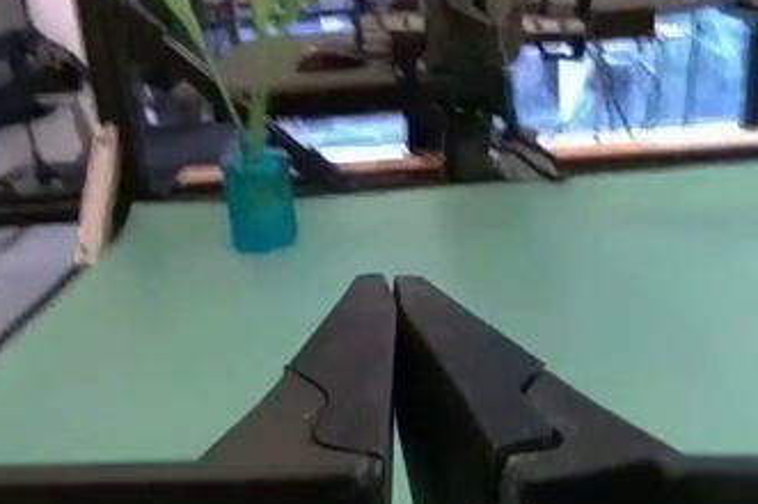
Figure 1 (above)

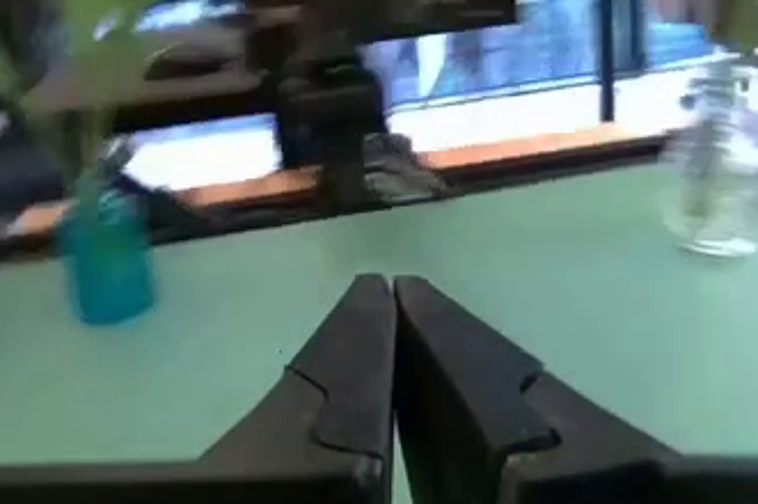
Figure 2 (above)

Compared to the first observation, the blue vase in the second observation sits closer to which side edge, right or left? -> left
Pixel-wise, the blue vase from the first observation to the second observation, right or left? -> left
